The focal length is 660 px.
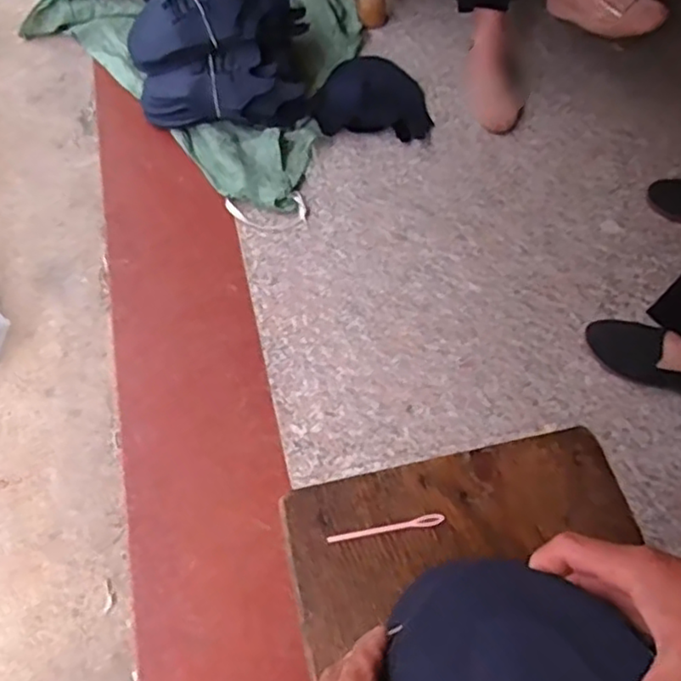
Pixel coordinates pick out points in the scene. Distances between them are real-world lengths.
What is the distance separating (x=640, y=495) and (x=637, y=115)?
76.7 cm

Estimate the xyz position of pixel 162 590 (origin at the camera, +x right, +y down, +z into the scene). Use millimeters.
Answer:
(-216, 304, 808)

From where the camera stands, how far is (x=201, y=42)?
3.929 ft

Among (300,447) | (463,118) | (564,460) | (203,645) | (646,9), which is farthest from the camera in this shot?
(463,118)

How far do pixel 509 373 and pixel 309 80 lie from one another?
0.714 meters

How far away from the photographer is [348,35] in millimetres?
1401

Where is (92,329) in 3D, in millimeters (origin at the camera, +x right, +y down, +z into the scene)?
(-384, -16, 1030)

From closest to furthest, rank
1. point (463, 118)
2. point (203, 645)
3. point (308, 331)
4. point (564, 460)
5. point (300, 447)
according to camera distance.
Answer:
1. point (564, 460)
2. point (203, 645)
3. point (300, 447)
4. point (308, 331)
5. point (463, 118)

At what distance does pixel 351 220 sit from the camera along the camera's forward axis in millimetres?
1142

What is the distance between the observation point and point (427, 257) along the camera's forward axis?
109.6 centimetres

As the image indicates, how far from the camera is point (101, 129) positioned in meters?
1.240

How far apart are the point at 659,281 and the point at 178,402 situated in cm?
77.0

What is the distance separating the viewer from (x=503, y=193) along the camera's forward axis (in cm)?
117.9

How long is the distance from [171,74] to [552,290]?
2.552 ft

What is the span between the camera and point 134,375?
94.8 cm

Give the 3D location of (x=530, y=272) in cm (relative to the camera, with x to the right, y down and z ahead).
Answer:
(31.0, -11.2, 108.7)

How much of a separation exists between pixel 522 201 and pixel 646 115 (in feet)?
1.093

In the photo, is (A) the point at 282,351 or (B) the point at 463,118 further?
(B) the point at 463,118

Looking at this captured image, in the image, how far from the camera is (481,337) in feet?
3.348

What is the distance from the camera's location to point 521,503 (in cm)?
45.3

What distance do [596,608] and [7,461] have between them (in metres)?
0.833

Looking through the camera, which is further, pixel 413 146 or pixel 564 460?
pixel 413 146

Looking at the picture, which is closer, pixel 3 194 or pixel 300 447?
pixel 300 447
